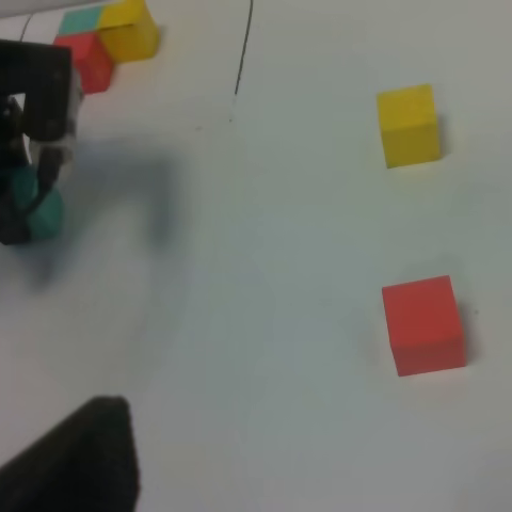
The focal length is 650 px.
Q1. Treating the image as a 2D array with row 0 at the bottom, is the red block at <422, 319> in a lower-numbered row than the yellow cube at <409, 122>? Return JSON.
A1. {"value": "yes"}

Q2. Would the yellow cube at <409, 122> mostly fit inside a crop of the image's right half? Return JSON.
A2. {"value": "yes"}

